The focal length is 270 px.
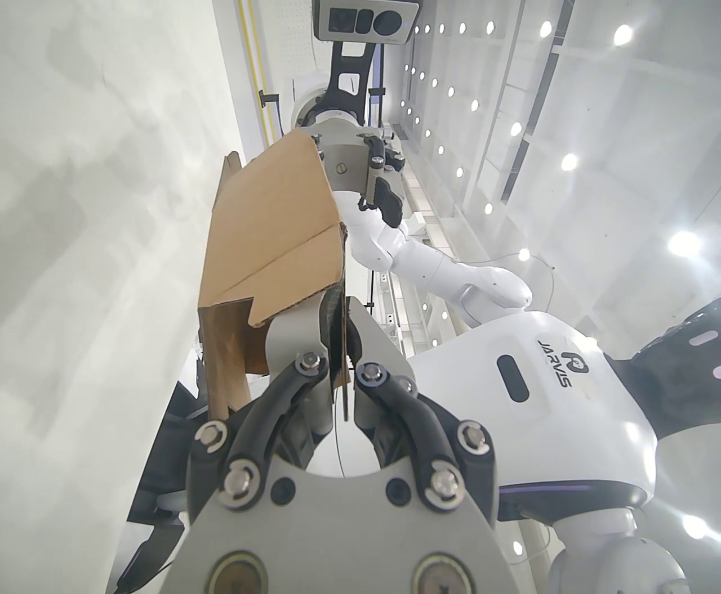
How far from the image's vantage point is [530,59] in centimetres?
383.1

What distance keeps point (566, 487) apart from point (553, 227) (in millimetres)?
4928

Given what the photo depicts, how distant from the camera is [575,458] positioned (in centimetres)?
29.1

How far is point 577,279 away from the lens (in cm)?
376.5

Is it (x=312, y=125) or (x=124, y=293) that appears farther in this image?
(x=124, y=293)

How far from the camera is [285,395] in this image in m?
0.080

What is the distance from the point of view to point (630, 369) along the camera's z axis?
365 millimetres

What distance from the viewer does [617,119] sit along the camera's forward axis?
292.5 cm

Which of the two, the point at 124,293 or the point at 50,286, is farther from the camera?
the point at 124,293

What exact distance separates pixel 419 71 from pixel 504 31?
2486 mm

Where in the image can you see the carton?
(270,235)

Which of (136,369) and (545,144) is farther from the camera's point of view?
(545,144)

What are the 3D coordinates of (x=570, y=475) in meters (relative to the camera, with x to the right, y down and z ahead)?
(0.260, 0.200, 0.289)

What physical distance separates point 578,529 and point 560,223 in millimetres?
4856

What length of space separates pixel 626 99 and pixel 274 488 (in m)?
4.922

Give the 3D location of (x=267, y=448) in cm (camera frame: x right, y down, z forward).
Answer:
(-1.9, 3.7, 6.7)

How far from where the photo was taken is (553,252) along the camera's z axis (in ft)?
13.268

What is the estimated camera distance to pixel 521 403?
1.100 feet
